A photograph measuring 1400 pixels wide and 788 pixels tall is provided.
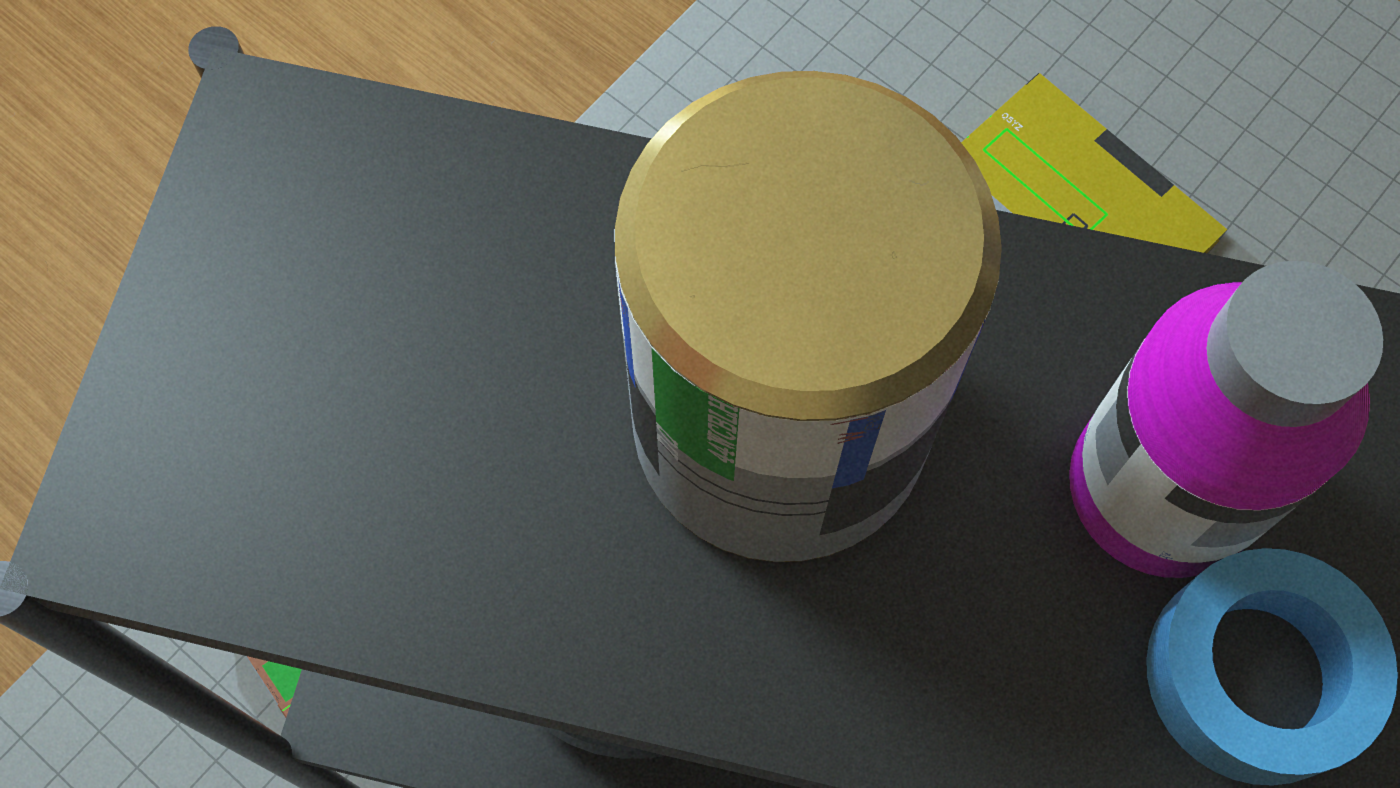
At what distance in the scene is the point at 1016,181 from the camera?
3.445ft

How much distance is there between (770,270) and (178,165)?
0.206 meters

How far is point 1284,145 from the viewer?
108.0cm

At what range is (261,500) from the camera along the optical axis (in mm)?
400

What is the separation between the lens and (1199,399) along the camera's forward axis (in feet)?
1.068

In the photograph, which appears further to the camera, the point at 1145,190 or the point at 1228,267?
the point at 1145,190

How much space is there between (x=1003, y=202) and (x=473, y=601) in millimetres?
722

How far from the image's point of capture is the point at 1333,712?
365mm

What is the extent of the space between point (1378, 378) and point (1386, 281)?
691mm

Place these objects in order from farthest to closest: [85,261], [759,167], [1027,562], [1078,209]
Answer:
[85,261] → [1078,209] → [1027,562] → [759,167]

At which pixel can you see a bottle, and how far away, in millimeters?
(1227, 418), 322 millimeters

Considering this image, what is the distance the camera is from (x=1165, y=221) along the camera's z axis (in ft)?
3.413

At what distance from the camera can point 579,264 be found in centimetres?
42.3

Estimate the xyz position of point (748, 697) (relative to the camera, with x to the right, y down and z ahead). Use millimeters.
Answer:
(12, 72, 383)

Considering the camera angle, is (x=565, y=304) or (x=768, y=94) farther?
(x=565, y=304)

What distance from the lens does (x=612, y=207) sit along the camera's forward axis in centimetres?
42.9

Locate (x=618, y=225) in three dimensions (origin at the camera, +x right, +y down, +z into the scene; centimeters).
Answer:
(-1.6, -3.2, 30.8)

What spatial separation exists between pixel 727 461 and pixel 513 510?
0.090 metres
